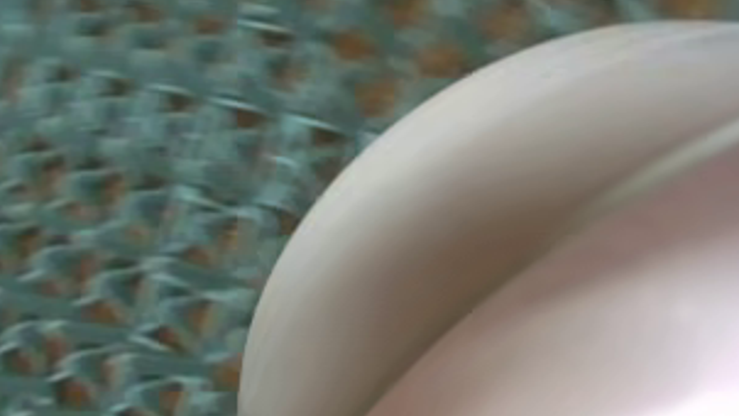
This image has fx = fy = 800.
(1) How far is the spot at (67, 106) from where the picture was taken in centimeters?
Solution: about 51.7 cm
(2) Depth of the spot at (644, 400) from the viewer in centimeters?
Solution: about 15.9 cm
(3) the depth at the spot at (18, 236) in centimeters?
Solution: about 50.7 cm
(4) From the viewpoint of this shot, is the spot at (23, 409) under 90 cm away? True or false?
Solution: true
